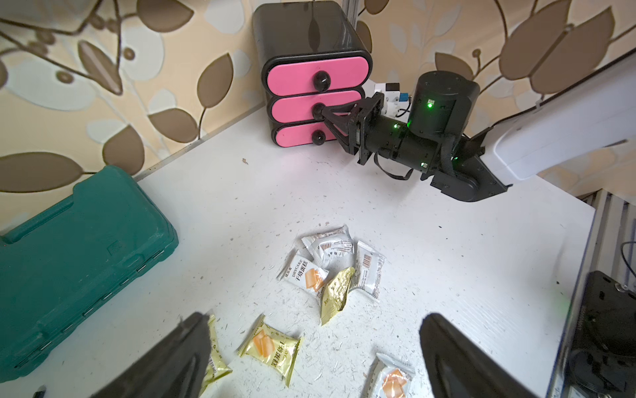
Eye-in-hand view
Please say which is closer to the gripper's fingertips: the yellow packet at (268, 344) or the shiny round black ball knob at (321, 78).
the yellow packet
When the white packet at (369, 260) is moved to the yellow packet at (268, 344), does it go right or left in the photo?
left
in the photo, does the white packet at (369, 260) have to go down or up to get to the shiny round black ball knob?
up
